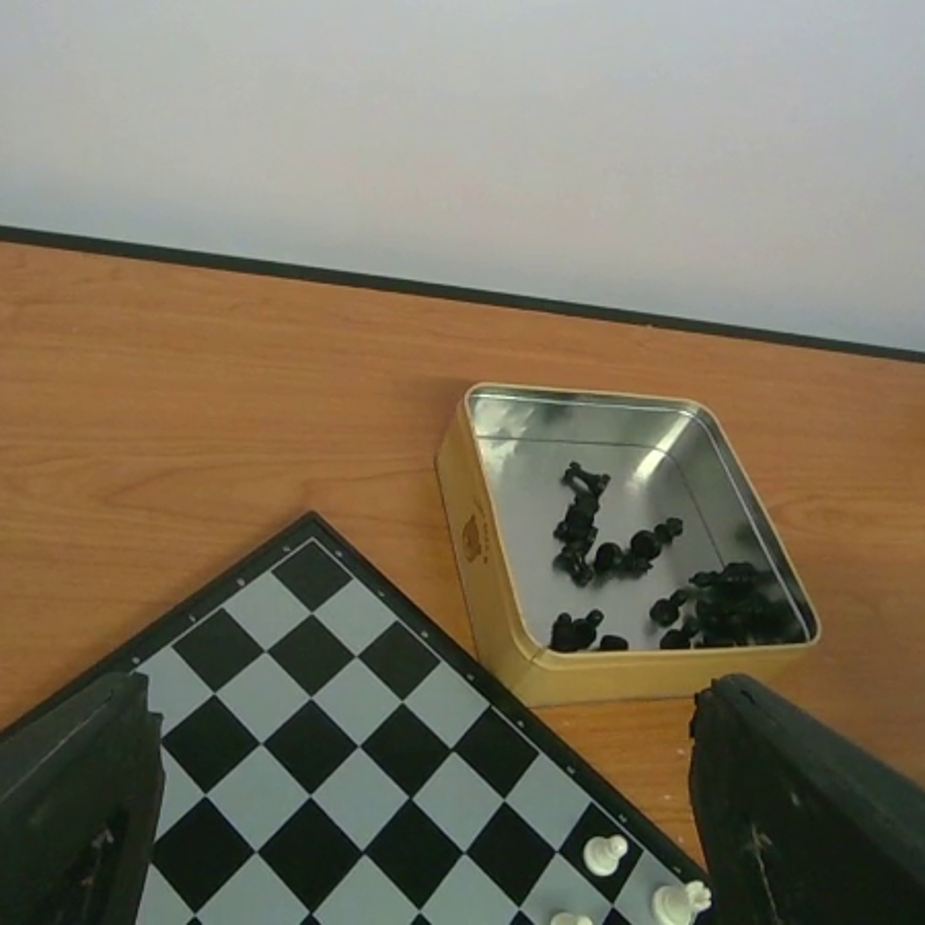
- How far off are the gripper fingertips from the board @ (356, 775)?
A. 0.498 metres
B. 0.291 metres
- B
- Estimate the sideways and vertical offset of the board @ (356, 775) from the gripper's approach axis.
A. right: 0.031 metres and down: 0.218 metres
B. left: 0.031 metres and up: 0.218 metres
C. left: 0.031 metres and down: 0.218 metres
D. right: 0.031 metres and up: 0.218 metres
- C
